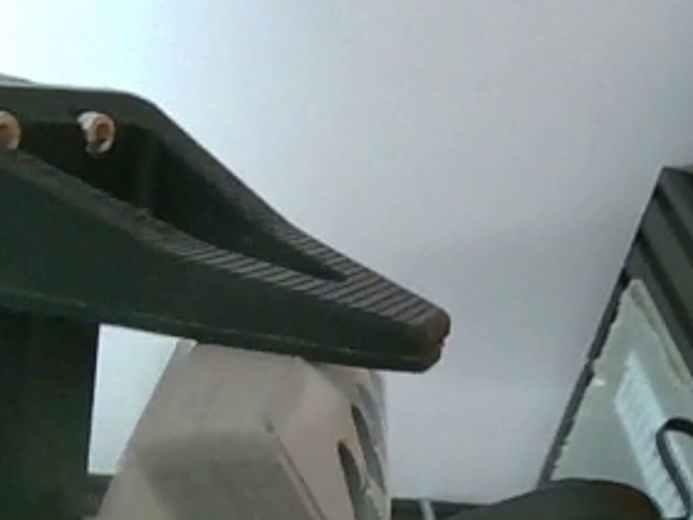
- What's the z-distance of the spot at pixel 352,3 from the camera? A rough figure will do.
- Depth: 50 centimetres.
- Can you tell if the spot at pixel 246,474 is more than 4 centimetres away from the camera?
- yep
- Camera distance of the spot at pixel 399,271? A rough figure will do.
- Roughly 59 centimetres from the viewpoint.
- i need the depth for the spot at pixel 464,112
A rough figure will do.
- It's roughly 53 centimetres from the lens.
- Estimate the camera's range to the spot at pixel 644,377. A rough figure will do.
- 52 centimetres, roughly.
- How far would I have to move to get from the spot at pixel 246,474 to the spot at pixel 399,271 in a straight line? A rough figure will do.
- 50 centimetres
